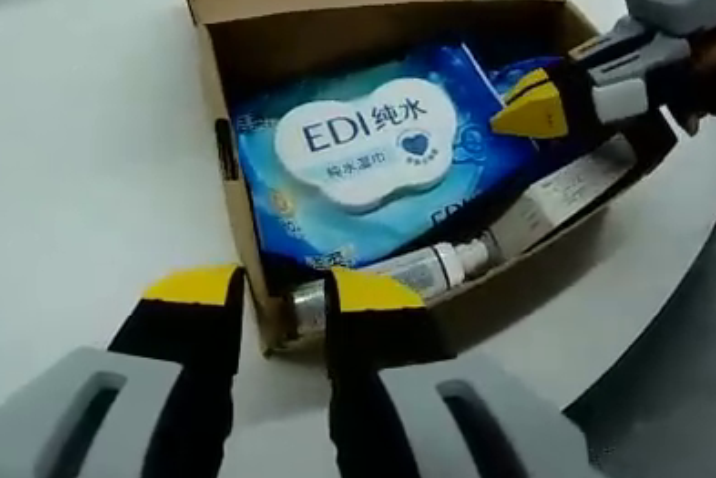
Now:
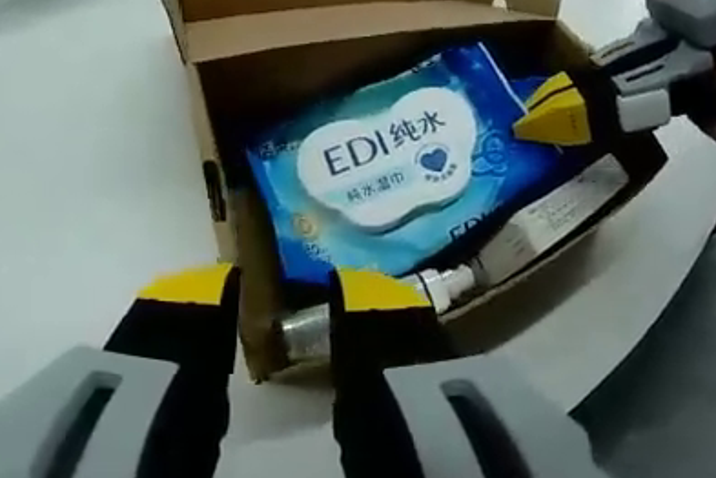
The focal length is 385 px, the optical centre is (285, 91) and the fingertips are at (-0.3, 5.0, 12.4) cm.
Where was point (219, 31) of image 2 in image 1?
[227, 2]
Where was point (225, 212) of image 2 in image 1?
[236, 172]
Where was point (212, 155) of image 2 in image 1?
[224, 114]
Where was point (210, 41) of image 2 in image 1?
[218, 9]
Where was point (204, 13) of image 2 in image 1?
out of view
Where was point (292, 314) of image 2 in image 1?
[297, 288]
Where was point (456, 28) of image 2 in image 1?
[467, 2]
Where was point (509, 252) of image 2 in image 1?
[523, 226]
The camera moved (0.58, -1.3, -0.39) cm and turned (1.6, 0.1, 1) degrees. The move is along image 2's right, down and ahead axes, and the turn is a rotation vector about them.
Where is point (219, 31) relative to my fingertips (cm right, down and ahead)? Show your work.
Match in image 1: (227, 2)
Lens distortion: too large to triangulate
Depth by eye ≈ 27.1 cm
Right of the camera ≈ -4.8 cm
Down from the camera ≈ -4.2 cm
From the fingertips = (right, down, depth) - fingertips = (-4.8, -4.2, 27.1) - (-0.3, 5.0, 12.4) = (-4.5, -9.2, 14.7) cm
If I closed now, would that point be between the fingertips? no
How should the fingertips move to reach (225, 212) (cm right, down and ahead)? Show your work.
Match in image 1: (236, 172)
Lens distortion: too large to triangulate
Depth by eye ≈ 15.5 cm
Right of the camera ≈ -2.6 cm
Down from the camera ≈ 5.1 cm
From the fingertips = (right, down, depth) - fingertips = (-2.6, 5.1, 15.5) - (-0.3, 5.0, 12.4) = (-2.3, 0.1, 3.1) cm
If I closed now, would that point be between the fingertips? no
